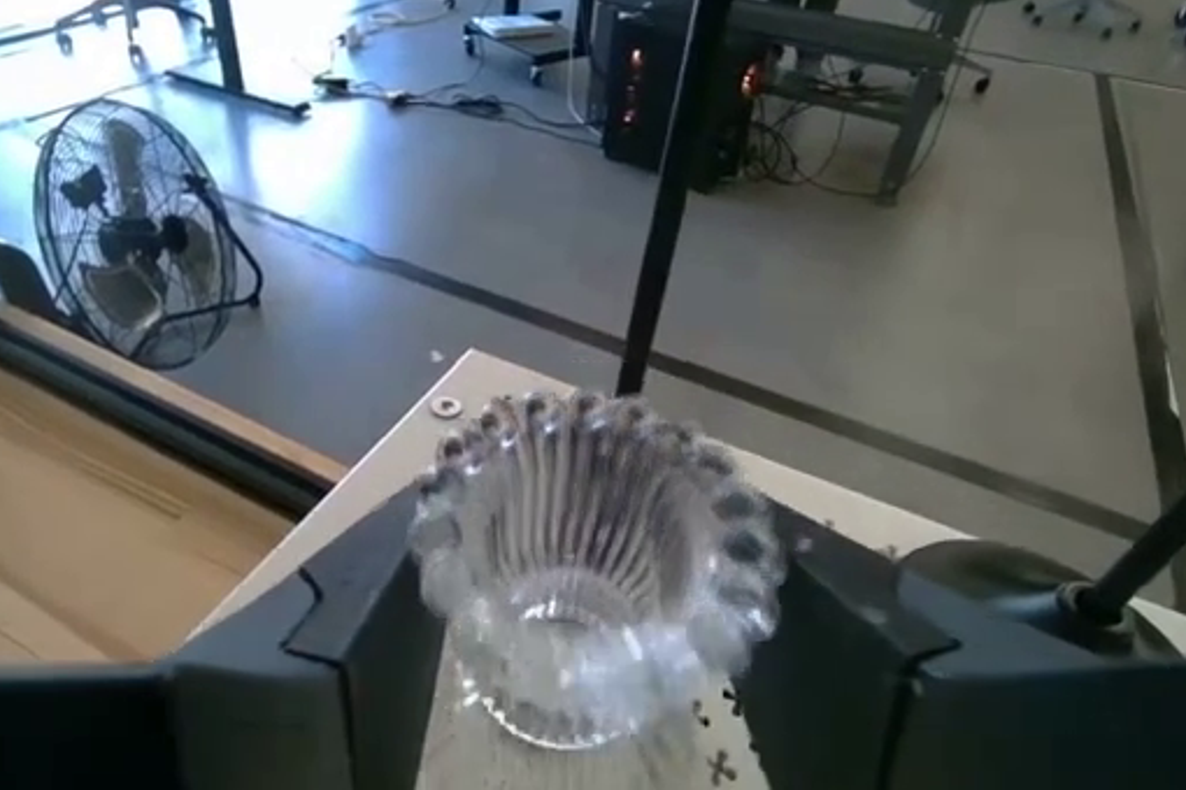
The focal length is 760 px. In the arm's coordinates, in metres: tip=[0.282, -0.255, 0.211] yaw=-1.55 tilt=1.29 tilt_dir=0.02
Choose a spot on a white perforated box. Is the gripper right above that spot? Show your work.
White perforated box: pixel (668, 751)
Going straight down, the gripper lands: below the picture
Gap right in the picture ≈ 0.020 m
Gap up in the picture ≈ -0.003 m
Picture right, in the arm's axes = (cos(yaw), sin(yaw)) = (cos(-1.55), sin(-1.55)) = (0.021, -1.000)
Picture up, in the arm's axes = (-sin(yaw), cos(yaw)) = (1.000, 0.021)
Move = gap right * picture right + gap up * picture up = 0.020 * (0.021, -1.000) + (-0.003) * (1.000, 0.021) = (-0.003, -0.020) m
Goal = tip + move = (0.282, -0.255) + (-0.003, -0.020) = (0.279, -0.275) m
Distance to move = sqrt((-0.003)^2 + (-0.020)^2) = 0.02022 m
Lined up (within 0.02 m)? 0.02022 >= 0.02, so no
